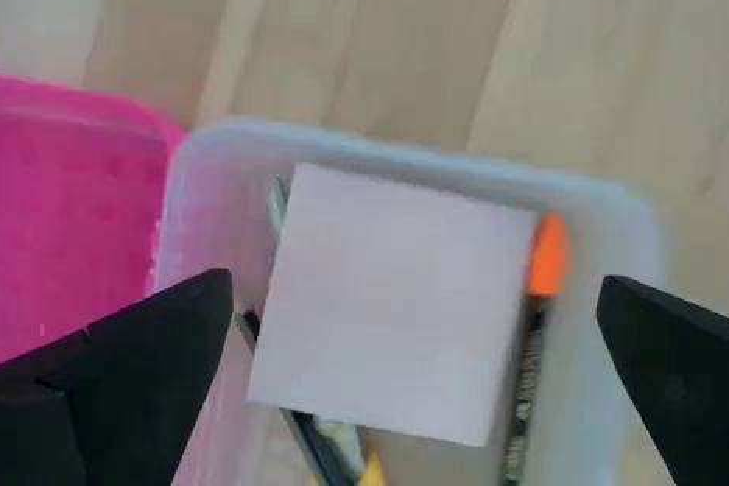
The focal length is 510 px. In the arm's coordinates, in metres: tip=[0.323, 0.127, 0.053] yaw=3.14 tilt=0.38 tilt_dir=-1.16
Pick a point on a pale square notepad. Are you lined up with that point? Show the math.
Pale square notepad: pixel (397, 299)
Spot straight below the gripper: (427, 272)
Offset right in the image: about -0.009 m
Offset up in the image: about -0.009 m
Image right, in the arm's axes = (cos(yaw), sin(yaw)) = (cos(3.14), sin(3.14)) = (-1.000, 0.002)
Image up, in the arm's axes = (-sin(yaw), cos(yaw)) = (-0.002, -1.000)
Move = offset right * image right + offset up * image up = -0.009 * (-1.000, 0.002) + (-0.009) * (-0.002, -1.000) = (0.009, 0.009) m
Target = tip + move = (0.323, 0.127) + (0.009, 0.009) = (0.332, 0.136) m
Distance to move = sqrt(0.009^2 + 0.009^2) = 0.013 m
Lined up (within 0.02 m)? 0.013 < 0.02, so yes
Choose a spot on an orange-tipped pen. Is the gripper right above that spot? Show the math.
Orange-tipped pen: pixel (549, 256)
Spot straight below the gripper: (427, 272)
Offset right in the image: about 0.037 m
Offset up in the image: about 0.005 m
Image right, in the arm's axes = (cos(yaw), sin(yaw)) = (cos(3.14), sin(3.14)) = (-1.000, 0.002)
Image up, in the arm's axes = (-sin(yaw), cos(yaw)) = (-0.002, -1.000)
Move = offset right * image right + offset up * image up = 0.037 * (-1.000, 0.002) + 0.005 * (-0.002, -1.000) = (-0.037, -0.005) m
Target = tip + move = (0.323, 0.127) + (-0.037, -0.005) = (0.286, 0.122) m
Distance to move = sqrt((-0.037)^2 + (-0.005)^2) = 0.037 m
Lined up (within 0.02 m)? 0.037 >= 0.02, so no
